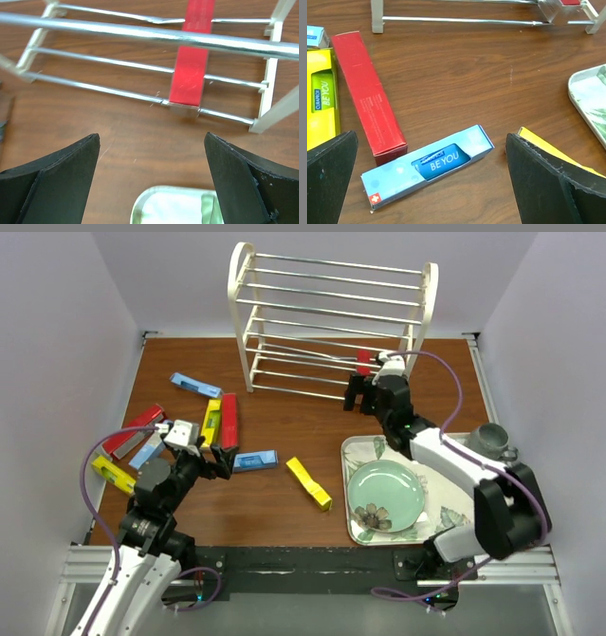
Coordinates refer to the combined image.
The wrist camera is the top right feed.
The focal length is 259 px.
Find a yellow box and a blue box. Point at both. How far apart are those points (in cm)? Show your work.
Yellow box: pixel (320, 96), depth: about 32.8 cm
Blue box: pixel (427, 164), depth: about 30.8 cm
Difference in the image plane: about 16.1 cm
Depth difference = 32.8 - 30.8 = 2.0 cm
Straight-line distance = sqrt(difference in the image plane^2 + depth difference^2) = sqrt(16.1^2 + 2.0^2) = 16.2 cm
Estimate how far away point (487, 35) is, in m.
0.490
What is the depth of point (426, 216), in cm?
30.3
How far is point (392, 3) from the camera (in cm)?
49.0
